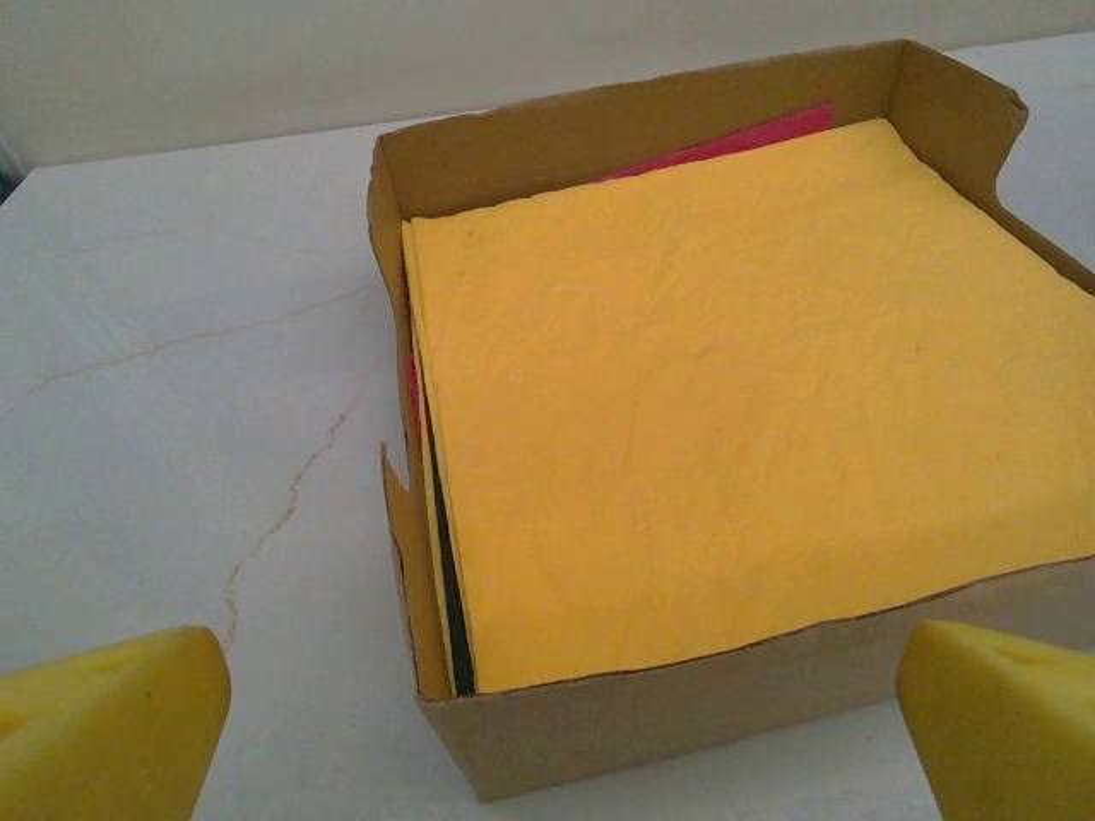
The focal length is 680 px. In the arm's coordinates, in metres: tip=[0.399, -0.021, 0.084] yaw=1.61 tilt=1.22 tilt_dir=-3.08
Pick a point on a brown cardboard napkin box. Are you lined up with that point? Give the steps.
Brown cardboard napkin box: at (685, 700)
Going straight down, the gripper lands at: (568, 712)
Gap right in the picture ≈ 0.020 m
Gap up in the picture ≈ 0.005 m
Picture right, in the arm's axes = (cos(yaw), sin(yaw)) = (cos(1.61), sin(1.61)) = (-0.039, 0.999)
Picture up, in the arm's axes = (-sin(yaw), cos(yaw)) = (-0.999, -0.039)
Move = gap right × picture right + gap up × picture up = 0.020 × (-0.039, 0.999) + 0.005 × (-0.999, -0.039) = (-0.006, 0.020) m
New position = tip + move = (0.399, -0.021) + (-0.006, 0.020) = (0.393, -0.001) m
Length of the move = √((-0.006)² + 0.020²) = 0.021 m
Lined up (within 0.02 m)? 0.021 ≥ 0.02, so no
